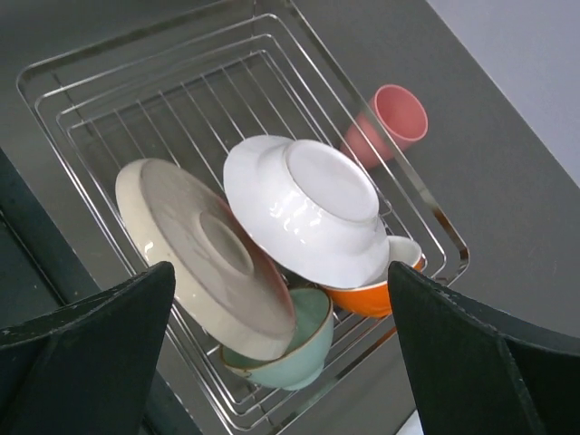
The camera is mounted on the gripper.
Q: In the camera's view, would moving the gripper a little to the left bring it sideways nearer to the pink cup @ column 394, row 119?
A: No.
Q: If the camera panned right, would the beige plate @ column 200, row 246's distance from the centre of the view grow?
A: Yes.
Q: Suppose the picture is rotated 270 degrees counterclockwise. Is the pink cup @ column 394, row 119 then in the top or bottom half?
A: Bottom.
